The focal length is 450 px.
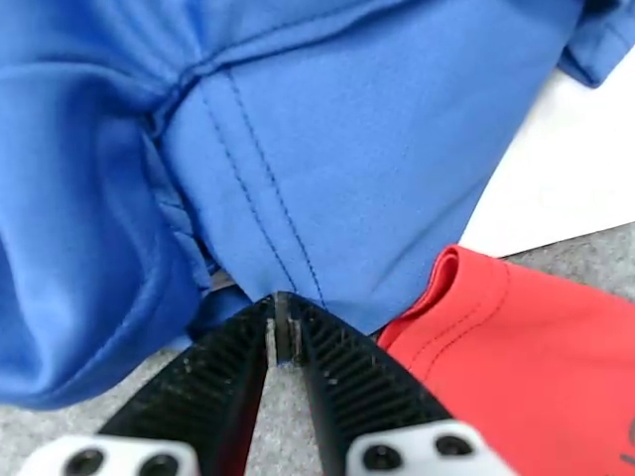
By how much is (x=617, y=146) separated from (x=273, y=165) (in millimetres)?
105

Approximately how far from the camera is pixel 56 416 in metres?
0.13

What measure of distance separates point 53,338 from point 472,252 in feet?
0.31

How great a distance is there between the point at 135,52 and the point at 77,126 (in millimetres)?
17

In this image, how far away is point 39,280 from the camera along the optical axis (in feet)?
0.24

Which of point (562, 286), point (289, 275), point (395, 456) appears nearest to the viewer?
point (395, 456)

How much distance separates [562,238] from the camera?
0.13 metres

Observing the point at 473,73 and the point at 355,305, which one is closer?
the point at 473,73

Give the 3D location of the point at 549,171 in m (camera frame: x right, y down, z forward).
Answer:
(0.070, -0.018, 0.130)

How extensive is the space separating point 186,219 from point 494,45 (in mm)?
72

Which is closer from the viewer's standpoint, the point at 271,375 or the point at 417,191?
the point at 417,191

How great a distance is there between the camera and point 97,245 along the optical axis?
0.08 meters

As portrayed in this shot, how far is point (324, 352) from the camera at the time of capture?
10.0cm

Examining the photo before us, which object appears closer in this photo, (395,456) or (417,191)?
(395,456)

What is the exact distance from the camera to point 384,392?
0.290 feet

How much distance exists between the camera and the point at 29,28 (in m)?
0.07

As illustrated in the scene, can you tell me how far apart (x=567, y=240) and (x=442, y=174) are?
62mm

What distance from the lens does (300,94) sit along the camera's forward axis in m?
0.08

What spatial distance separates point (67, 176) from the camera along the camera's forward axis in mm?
72

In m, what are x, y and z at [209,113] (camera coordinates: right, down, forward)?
(-0.018, -0.023, 0.086)

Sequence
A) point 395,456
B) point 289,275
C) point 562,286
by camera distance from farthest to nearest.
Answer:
1. point 562,286
2. point 289,275
3. point 395,456

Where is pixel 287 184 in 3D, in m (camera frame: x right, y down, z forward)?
(-0.004, -0.010, 0.090)

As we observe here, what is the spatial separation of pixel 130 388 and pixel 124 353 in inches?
2.03
